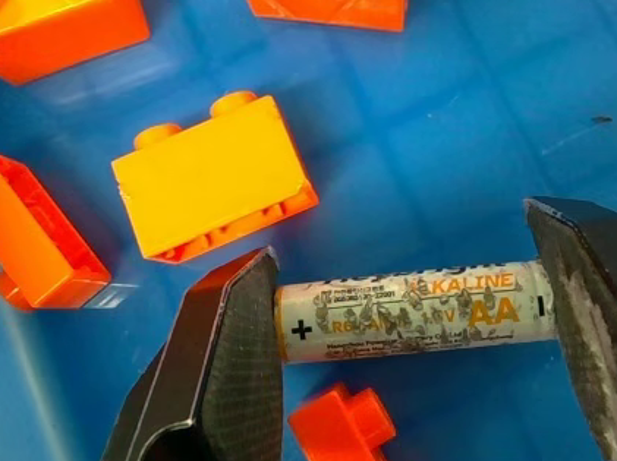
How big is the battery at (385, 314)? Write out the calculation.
Real size ~ 4.6 cm
Edge pixels: (277, 324), (552, 299)
Apparent size = sqrt((552 - 277)**2 + (324 - 299)**2) = 276 px
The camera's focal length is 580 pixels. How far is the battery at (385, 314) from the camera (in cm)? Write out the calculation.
Depth = focal length * real size / apparent size = 580 * 4.6 / 276 = 9.7 cm
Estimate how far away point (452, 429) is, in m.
0.11
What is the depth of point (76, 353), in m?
0.11
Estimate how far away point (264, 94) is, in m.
0.12
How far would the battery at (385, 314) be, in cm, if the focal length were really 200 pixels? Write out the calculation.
Depth = focal length * real size / apparent size = 200 * 4.6 / 276 = 3.3 cm
